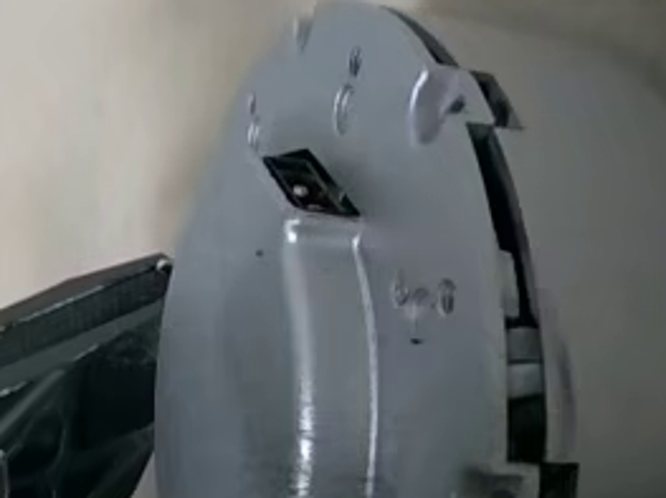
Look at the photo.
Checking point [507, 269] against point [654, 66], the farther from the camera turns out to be point [654, 66].
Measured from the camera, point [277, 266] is 3.6 inches away.
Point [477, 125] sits 3.2 inches from the camera.
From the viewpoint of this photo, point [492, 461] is 2.9 inches away.
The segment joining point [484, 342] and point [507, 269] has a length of 0.2 inches.
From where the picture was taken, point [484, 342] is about 3.0 inches away.
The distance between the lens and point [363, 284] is 3.5 inches.
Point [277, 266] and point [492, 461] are 1.1 inches apart.
